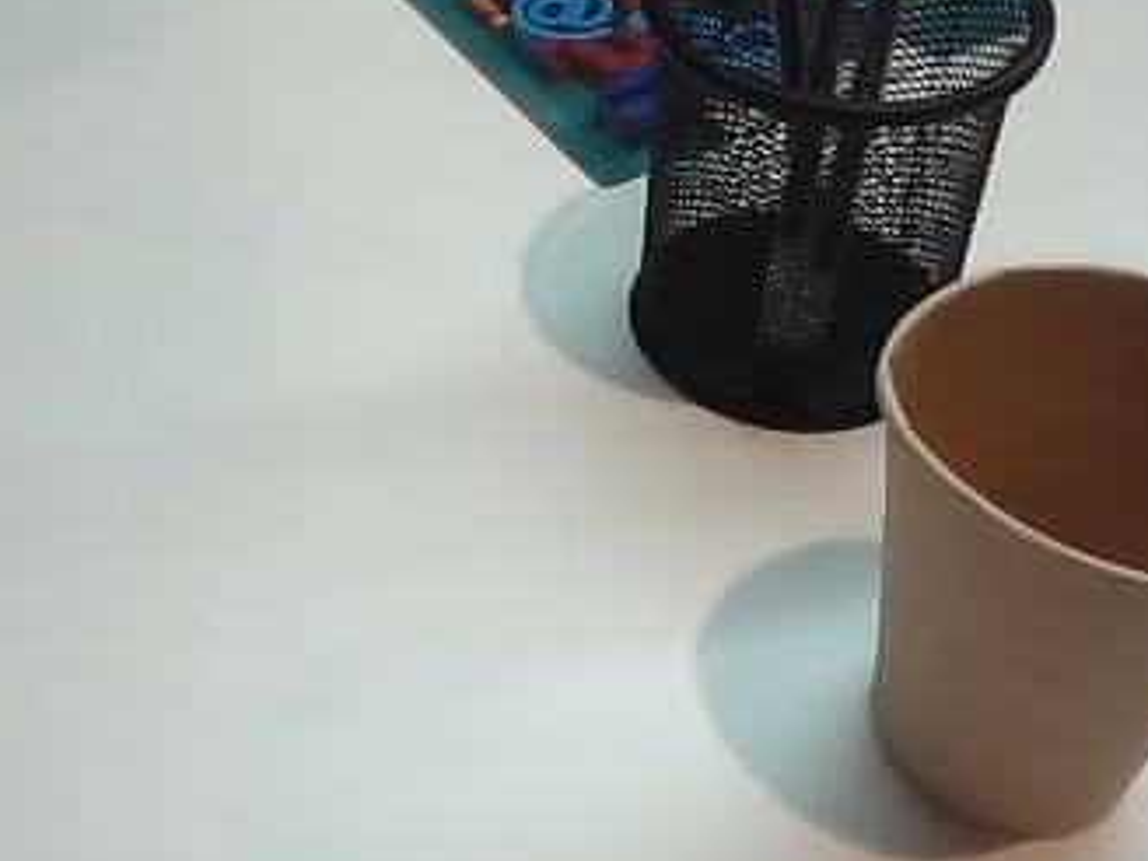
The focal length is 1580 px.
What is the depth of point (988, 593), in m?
0.259
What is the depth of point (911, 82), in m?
0.400
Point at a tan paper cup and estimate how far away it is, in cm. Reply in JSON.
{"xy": [1114, 460], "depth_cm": 31.0}
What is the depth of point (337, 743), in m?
0.322
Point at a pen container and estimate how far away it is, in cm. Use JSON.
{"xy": [813, 215], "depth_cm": 34.5}
